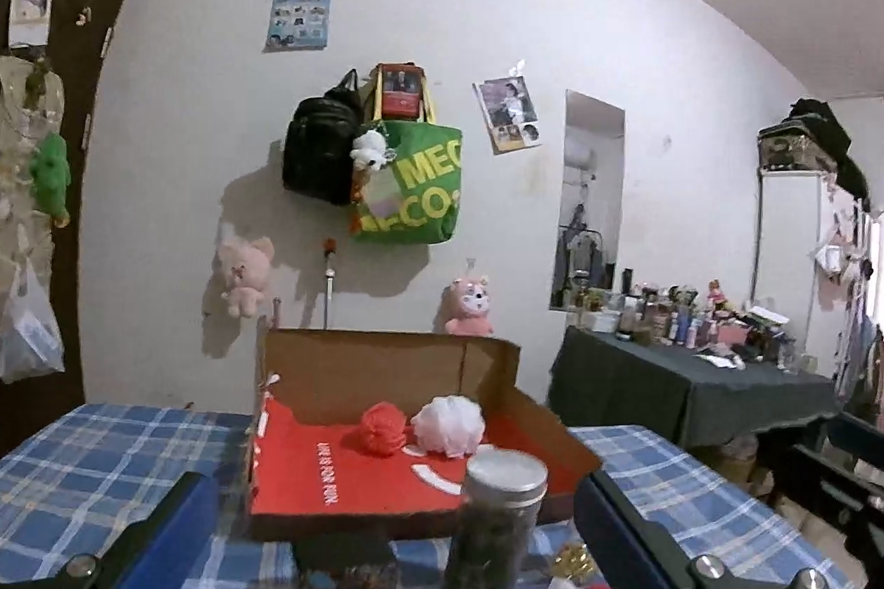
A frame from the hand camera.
1. Can you estimate how wide the red plush at [383, 423] actually is in cm? Answer in a sentence.
The span of the red plush at [383, 423] from edge to edge is 5.6 centimeters.
2. Range to the pink plush at [245, 262] in cm? Answer in a sentence.
The image puts the pink plush at [245, 262] at a depth of 125.9 centimeters.
